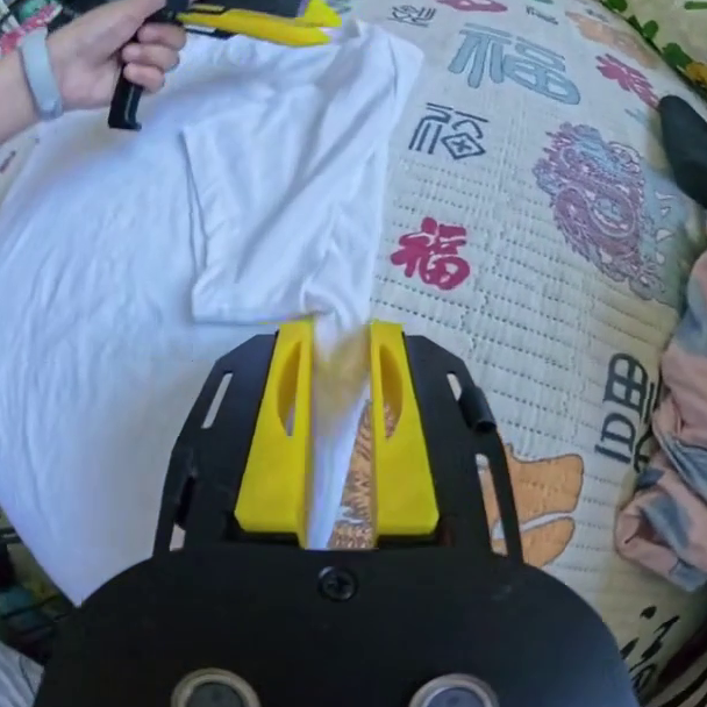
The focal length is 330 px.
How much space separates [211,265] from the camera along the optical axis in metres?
0.184

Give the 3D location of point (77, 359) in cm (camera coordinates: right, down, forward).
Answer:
(-18.8, 0.7, 17.6)

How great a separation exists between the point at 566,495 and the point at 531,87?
331 millimetres

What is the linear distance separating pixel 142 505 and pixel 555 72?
508mm

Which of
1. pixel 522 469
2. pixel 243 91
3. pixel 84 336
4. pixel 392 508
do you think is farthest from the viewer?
pixel 243 91

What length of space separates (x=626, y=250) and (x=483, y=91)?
0.577ft

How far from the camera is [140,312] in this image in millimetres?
180

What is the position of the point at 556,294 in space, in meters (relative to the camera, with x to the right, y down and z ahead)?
(0.121, -0.033, 0.171)

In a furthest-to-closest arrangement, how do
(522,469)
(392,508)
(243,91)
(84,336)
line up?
1. (243,91)
2. (84,336)
3. (522,469)
4. (392,508)

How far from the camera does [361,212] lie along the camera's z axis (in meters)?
0.185

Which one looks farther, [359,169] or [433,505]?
[359,169]

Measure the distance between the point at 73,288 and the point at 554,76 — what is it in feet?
1.574

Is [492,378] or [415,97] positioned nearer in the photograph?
[492,378]

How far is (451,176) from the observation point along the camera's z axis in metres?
0.191

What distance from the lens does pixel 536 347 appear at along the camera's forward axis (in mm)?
165

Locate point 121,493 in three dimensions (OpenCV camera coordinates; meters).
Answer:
(-0.137, 0.085, 0.156)

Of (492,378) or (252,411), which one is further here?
(492,378)

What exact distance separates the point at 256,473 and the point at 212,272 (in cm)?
15.0

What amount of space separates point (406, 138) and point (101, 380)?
26.2 cm

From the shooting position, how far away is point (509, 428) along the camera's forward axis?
0.155 m

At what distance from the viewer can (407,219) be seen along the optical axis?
18.5cm

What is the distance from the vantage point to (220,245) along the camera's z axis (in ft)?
0.614

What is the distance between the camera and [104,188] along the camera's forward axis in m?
0.210
